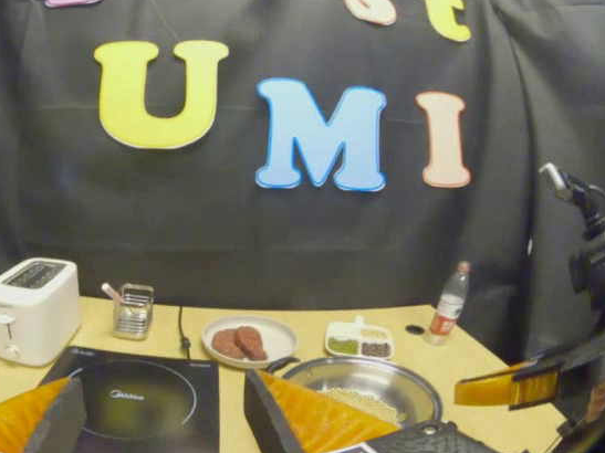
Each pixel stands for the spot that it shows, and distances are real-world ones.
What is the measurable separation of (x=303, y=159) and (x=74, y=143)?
23.99 inches

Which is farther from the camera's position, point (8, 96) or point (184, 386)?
point (8, 96)

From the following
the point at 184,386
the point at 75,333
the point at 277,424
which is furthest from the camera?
the point at 75,333

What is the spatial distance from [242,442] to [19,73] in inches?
44.01

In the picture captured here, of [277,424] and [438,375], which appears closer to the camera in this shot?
[277,424]

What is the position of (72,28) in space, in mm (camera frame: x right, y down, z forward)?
(-568, -634, 670)

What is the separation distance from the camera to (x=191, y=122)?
0.819 metres

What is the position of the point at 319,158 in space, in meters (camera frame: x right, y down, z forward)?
(0.051, -0.202, 0.938)

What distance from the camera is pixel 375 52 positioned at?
36.35 inches

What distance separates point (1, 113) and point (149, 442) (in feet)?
3.184

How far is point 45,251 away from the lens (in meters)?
0.776

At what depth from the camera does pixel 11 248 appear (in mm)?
744

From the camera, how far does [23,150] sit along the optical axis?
70.1cm

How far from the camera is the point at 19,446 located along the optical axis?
0.065 m

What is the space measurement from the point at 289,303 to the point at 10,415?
0.941m

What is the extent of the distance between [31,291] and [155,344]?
0.304 m

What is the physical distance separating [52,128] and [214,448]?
90.4 centimetres

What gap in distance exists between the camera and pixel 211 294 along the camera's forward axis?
3.070 ft

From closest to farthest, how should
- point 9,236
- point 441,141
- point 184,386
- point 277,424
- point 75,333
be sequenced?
1. point 277,424
2. point 184,386
3. point 75,333
4. point 9,236
5. point 441,141

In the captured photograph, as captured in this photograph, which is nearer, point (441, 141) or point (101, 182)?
point (101, 182)

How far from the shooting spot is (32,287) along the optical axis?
47.4 cm

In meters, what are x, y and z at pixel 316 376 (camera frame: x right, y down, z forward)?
(0.050, 0.317, 0.626)

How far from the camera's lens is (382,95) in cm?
95.2
